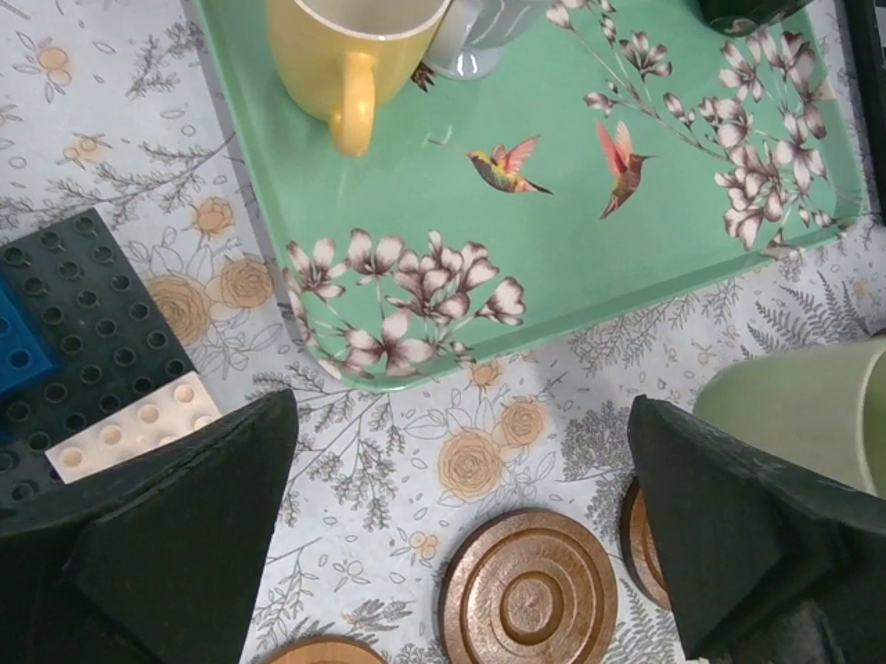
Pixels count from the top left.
[request] In this wrist-cam shot, is the building blocks located at [21, 346] right of the fingers? True or false?
[reply] False.
[request] Still short of the building blocks located at [21, 346] after the jaws advance 10 cm straight ahead? True or false?
[reply] False.
